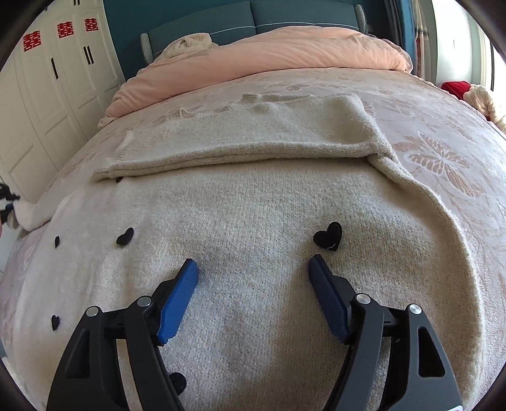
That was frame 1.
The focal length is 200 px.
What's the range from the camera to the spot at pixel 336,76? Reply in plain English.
The camera is 519 mm from the spot at pixel 336,76.
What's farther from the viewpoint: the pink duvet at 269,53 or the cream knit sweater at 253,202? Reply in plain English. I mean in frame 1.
My answer is the pink duvet.
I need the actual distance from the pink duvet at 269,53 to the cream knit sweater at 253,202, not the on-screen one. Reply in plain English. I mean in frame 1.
About 820 mm, straight-line.
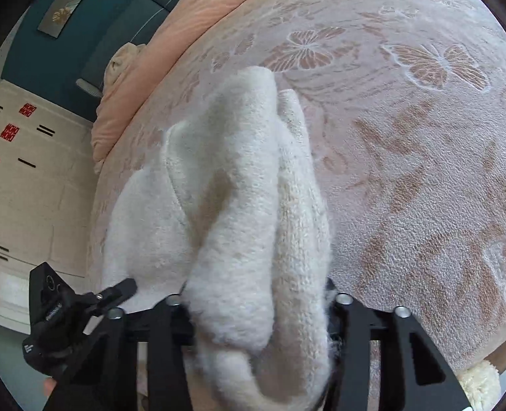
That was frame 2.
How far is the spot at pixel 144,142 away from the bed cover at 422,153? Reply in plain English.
I'd say 552 mm.
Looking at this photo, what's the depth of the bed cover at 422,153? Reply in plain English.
Maybe 95 mm.
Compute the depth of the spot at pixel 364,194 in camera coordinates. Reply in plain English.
Roughly 115 mm.
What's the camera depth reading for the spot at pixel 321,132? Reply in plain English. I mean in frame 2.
About 150 mm.
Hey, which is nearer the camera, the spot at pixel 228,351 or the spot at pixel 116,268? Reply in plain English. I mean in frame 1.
The spot at pixel 228,351.
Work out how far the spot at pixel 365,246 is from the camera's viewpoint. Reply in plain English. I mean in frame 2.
It's about 106 mm away.
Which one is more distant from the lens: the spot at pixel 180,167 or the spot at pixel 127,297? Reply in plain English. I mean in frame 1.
Probably the spot at pixel 180,167.
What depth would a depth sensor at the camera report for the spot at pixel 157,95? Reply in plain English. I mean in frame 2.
Roughly 605 mm from the viewpoint.
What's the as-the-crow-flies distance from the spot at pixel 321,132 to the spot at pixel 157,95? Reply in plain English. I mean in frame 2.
The distance is about 693 mm.
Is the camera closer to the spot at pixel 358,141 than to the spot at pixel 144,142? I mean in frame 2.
yes
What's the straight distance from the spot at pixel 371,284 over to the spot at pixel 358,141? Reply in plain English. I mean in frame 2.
About 97 mm apart.
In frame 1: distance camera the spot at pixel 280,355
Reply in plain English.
Maybe 71 mm.
